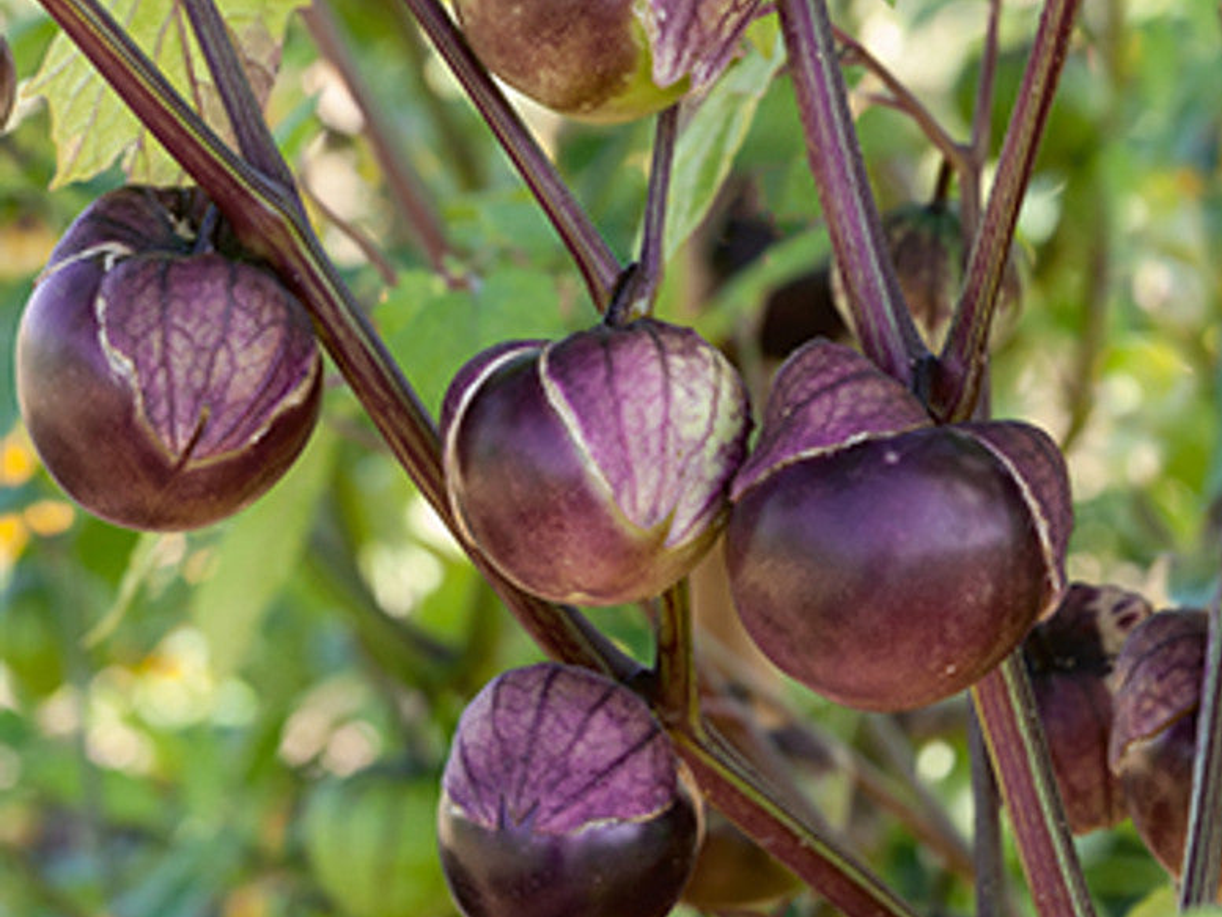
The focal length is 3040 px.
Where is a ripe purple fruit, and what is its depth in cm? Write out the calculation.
Pixel: (889, 538)
Edge pixels: (763, 422), (1013, 647)
Size in pixels = √((1013 - 763)² + (647 - 422)²) = 336 px
True size ≈ 4.2 cm
Distance from the camera = focal length · true size / size in pixels = 3040 · 4.2 / 336 = 38.0 cm
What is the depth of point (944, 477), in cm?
38.0
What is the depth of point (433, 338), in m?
0.612
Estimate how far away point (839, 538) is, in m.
0.377
